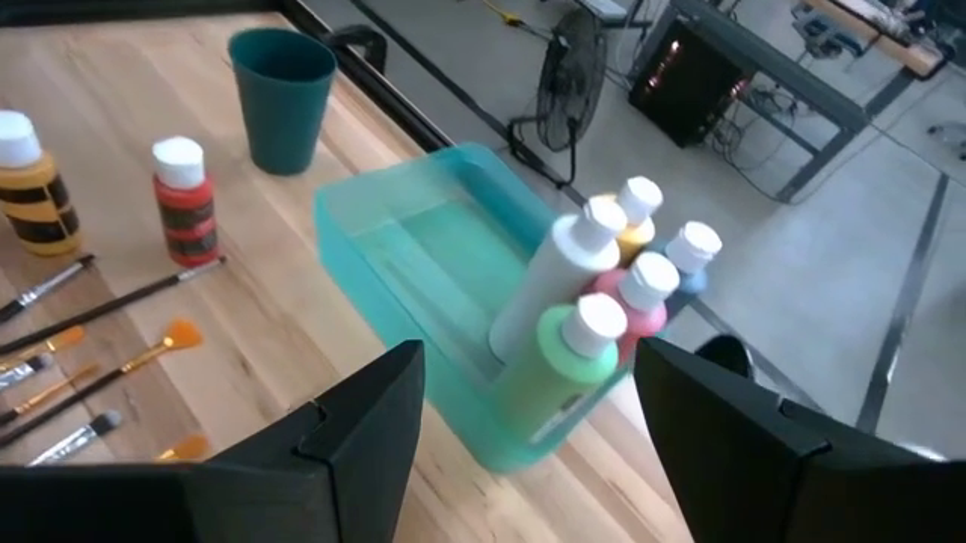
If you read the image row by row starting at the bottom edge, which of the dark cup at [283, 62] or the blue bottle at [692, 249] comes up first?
the blue bottle
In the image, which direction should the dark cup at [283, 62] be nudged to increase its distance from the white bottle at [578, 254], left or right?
left
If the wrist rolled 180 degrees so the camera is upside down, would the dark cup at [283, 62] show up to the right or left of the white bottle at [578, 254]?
right
